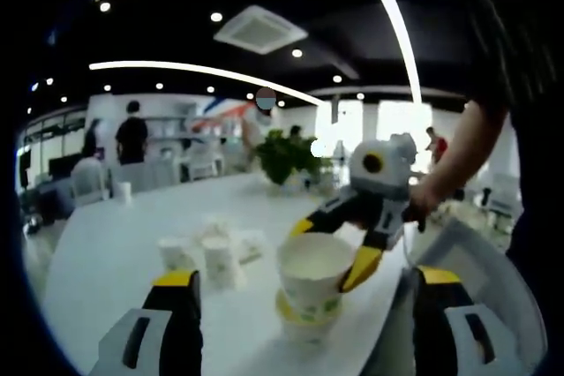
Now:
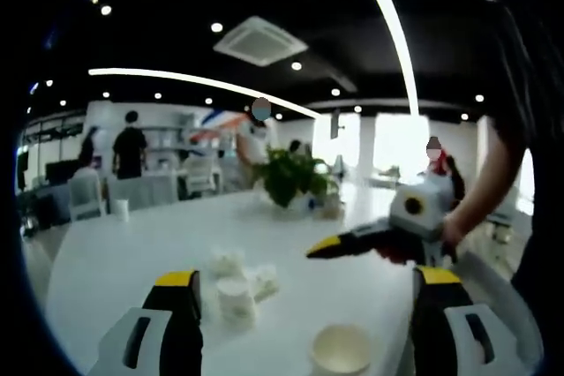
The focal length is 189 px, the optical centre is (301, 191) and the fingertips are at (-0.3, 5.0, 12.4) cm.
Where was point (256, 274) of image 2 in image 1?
[243, 239]
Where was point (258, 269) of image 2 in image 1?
[245, 233]
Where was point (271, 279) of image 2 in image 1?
[257, 244]
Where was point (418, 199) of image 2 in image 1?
[377, 156]
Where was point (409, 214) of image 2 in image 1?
[369, 172]
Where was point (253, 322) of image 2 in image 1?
[235, 279]
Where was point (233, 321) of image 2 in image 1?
[216, 277]
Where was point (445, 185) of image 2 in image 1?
[406, 139]
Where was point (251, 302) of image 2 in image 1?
[232, 259]
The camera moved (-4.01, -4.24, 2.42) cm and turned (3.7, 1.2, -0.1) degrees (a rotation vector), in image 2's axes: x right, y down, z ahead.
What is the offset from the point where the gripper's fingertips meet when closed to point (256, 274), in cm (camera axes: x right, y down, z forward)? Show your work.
Match in image 1: (243, 239)
Lens distortion: too large to triangulate
Depth by eye ≈ 32.6 cm
Right of the camera ≈ -8.6 cm
Down from the camera ≈ 15.9 cm
From the fingertips = (right, down, depth) − fingertips = (-8.6, 15.9, 32.6) − (-0.3, 5.0, 12.4) = (-8.3, 10.9, 20.2) cm
Between the fingers? no
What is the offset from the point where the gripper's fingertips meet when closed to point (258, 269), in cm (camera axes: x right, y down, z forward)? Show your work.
Match in image 1: (245, 233)
Lens distortion: too large to triangulate
Depth by eye ≈ 34.1 cm
Right of the camera ≈ -8.6 cm
Down from the camera ≈ 15.4 cm
From the fingertips = (right, down, depth) − fingertips = (-8.6, 15.4, 34.1) − (-0.3, 5.0, 12.4) = (-8.3, 10.4, 21.7) cm
Between the fingers? no
